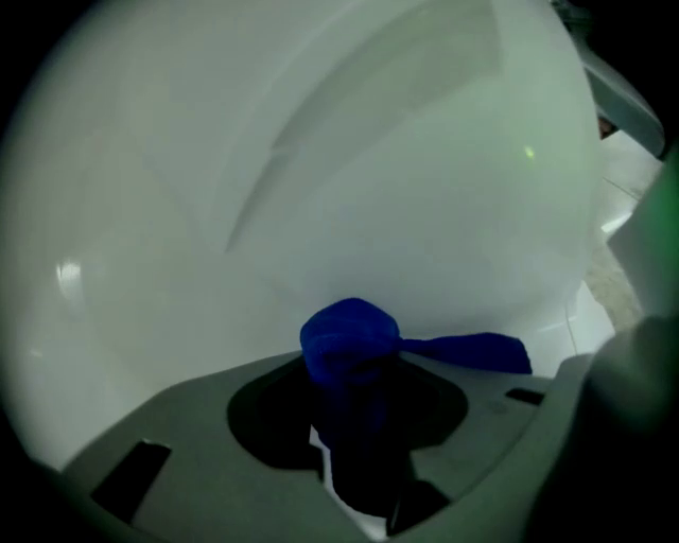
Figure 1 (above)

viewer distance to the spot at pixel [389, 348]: 0.08 m
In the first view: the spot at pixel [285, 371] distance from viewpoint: 0.06 m
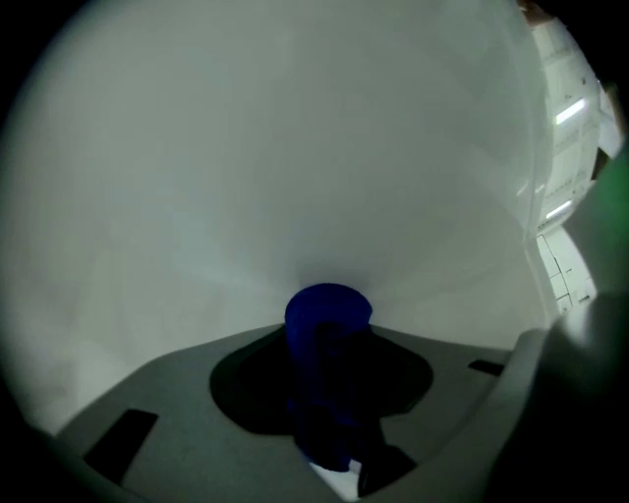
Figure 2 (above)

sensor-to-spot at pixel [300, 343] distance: 0.08 m
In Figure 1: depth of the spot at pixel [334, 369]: 0.08 m
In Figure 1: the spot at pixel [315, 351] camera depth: 0.08 m
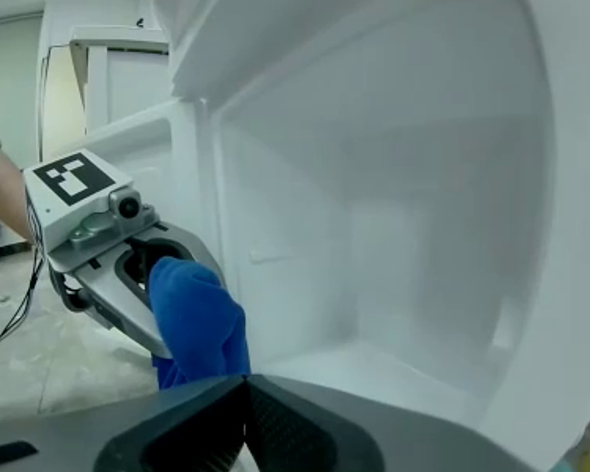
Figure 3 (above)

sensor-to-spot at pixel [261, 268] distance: 0.27 m
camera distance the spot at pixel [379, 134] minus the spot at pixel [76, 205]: 0.14 m
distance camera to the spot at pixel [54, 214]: 0.11 m
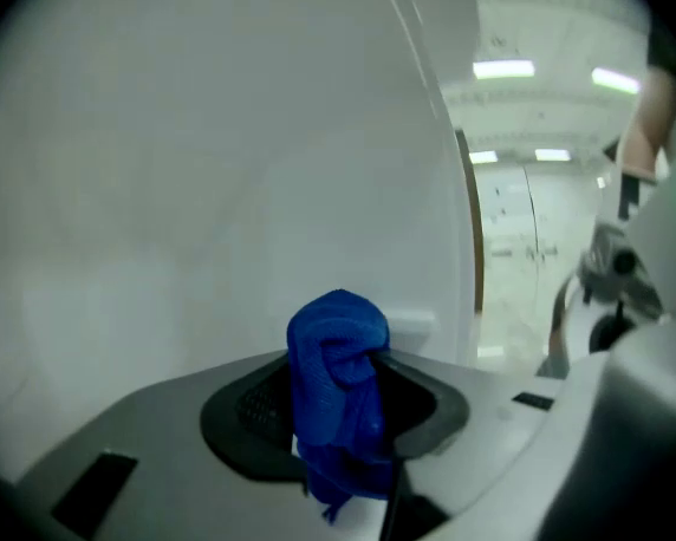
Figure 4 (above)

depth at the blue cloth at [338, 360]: 0.08 m
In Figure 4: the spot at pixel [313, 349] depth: 0.08 m
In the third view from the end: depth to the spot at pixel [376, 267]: 0.08 m
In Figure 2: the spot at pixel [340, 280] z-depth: 0.09 m
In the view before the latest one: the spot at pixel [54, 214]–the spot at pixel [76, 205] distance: 0.02 m
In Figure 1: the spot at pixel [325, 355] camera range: 0.08 m
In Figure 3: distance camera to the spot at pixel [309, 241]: 0.30 m
